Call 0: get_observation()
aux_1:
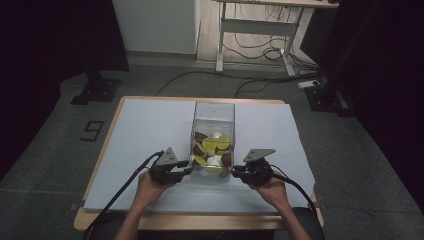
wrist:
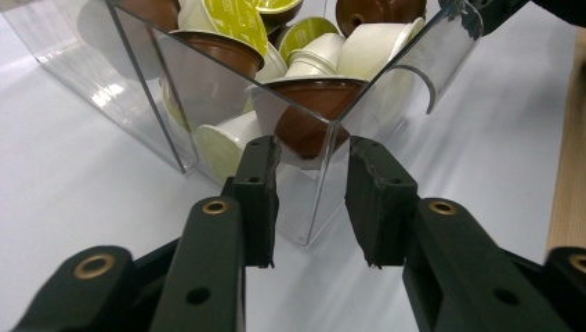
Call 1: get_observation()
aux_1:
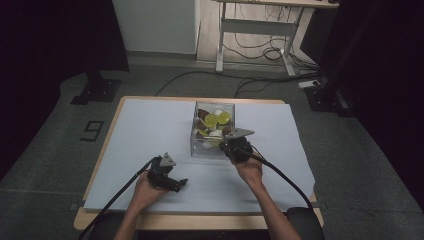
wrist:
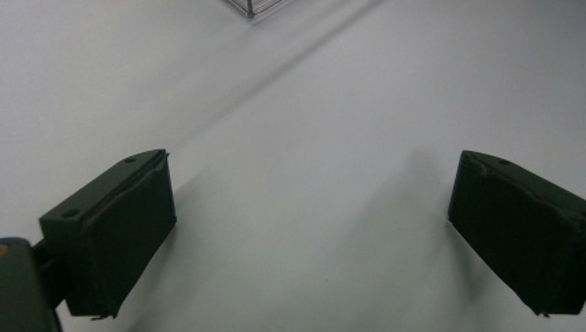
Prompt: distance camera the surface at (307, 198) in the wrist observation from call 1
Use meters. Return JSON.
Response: {"result_m": 0.105}

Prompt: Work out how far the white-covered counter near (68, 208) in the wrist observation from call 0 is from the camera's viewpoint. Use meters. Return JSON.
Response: {"result_m": 0.178}

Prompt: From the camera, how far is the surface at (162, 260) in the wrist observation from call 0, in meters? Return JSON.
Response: {"result_m": 0.069}

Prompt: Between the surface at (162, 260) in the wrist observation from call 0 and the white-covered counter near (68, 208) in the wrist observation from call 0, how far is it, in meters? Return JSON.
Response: {"result_m": 0.152}

